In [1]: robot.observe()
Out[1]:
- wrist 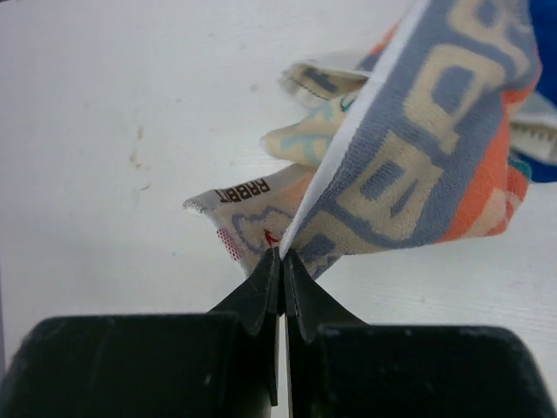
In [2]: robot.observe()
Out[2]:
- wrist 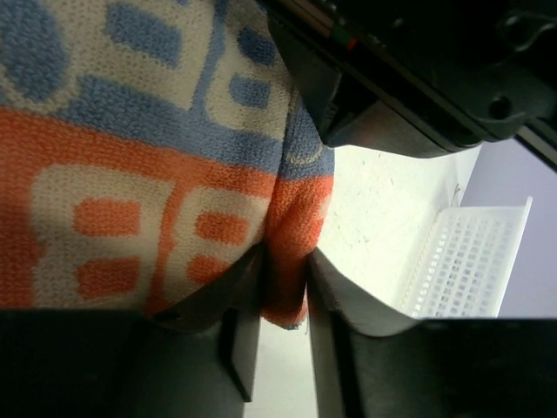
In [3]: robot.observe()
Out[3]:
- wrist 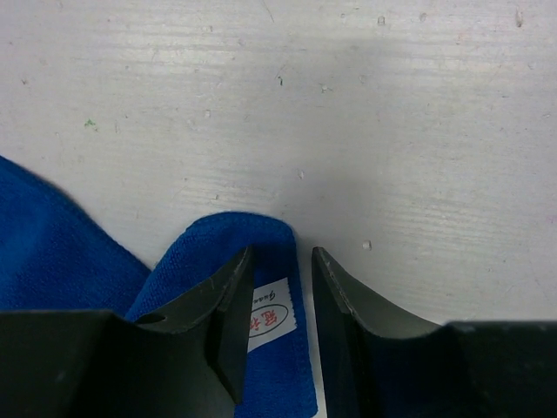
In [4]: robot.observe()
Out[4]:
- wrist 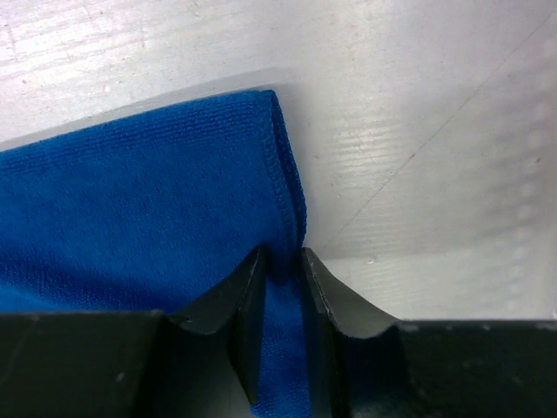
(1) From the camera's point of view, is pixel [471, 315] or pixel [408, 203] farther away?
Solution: pixel [471, 315]
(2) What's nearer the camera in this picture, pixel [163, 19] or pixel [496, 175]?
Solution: pixel [163, 19]
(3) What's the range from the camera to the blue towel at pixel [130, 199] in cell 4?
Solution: 132 mm
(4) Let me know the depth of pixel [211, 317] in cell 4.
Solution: 75 mm
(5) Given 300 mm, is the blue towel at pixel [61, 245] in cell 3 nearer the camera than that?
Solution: yes
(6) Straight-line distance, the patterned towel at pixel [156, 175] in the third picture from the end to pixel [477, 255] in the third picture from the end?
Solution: 438 mm
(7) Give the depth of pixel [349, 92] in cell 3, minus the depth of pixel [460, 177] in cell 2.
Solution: -462 mm
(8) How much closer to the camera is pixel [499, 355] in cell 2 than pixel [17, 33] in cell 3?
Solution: 109 mm
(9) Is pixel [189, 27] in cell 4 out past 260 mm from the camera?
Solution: no
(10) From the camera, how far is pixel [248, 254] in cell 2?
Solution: 131 mm
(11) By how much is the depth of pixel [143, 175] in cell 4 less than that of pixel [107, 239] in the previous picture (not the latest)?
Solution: 39 mm
